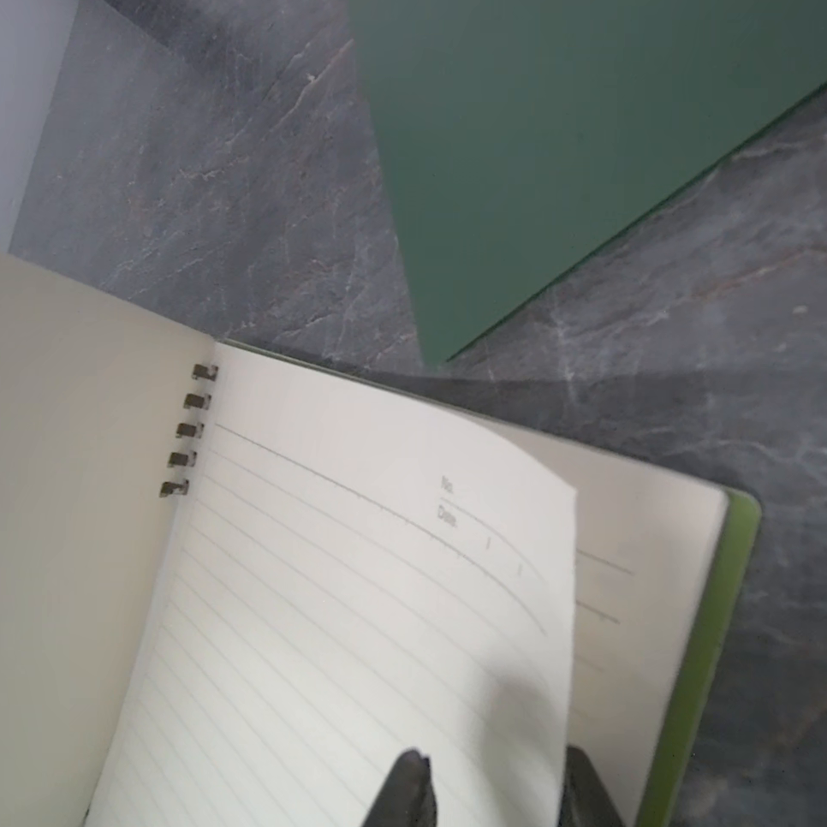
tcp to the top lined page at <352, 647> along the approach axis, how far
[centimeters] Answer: Still 3.9 centimeters.
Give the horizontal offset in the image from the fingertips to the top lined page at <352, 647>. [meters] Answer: About 0.034 meters left.
